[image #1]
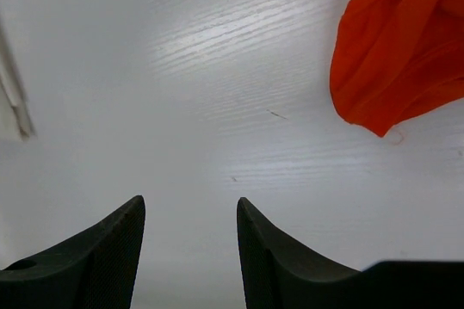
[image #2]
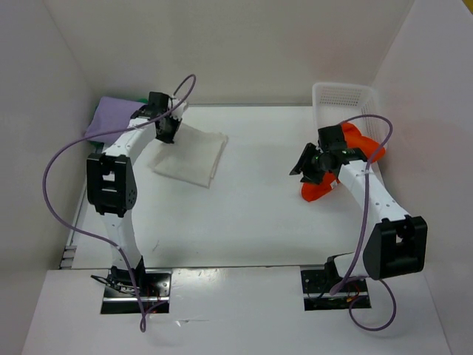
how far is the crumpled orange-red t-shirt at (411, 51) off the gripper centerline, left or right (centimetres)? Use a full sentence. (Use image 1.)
With respect to the gripper tips, the lateral displacement of the crumpled orange-red t-shirt at (411, 51) is 11.1 cm to the right.
